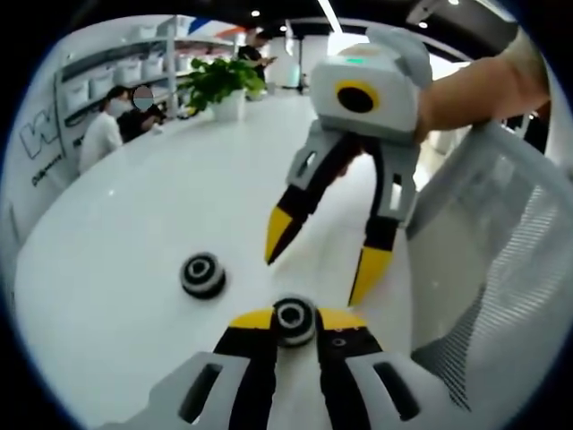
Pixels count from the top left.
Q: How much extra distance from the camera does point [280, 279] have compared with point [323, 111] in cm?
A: 5.0
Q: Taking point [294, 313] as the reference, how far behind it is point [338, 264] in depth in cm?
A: 5.5
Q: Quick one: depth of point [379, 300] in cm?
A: 15.0
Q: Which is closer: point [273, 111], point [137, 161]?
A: point [137, 161]
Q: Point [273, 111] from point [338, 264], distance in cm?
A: 86.6
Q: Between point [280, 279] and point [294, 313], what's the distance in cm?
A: 4.7
